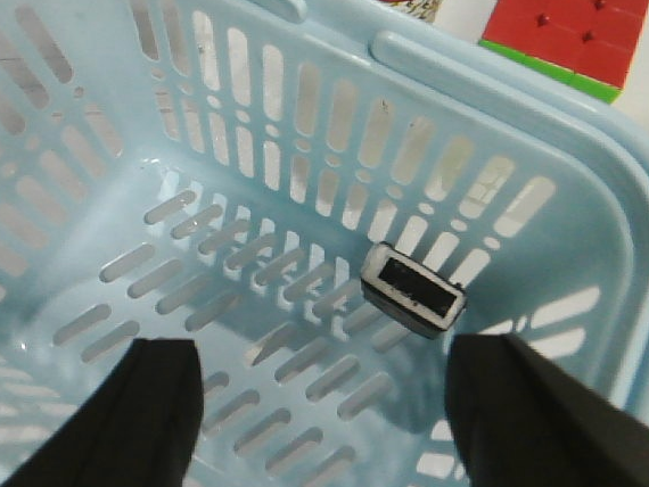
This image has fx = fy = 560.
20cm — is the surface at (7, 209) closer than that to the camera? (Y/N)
N.
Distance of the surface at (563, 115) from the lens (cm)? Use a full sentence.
The surface at (563, 115) is at a depth of 21.1cm.
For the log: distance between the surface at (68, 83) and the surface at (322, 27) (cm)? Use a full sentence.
The surface at (322, 27) lies at a distance from the surface at (68, 83) of about 15.0cm.
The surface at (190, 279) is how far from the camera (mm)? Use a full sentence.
The surface at (190, 279) lies at roughly 362mm from the camera.
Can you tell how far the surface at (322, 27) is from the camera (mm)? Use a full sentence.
Looking through the camera, the surface at (322, 27) is about 231mm away.
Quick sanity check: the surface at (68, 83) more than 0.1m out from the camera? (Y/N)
Y.
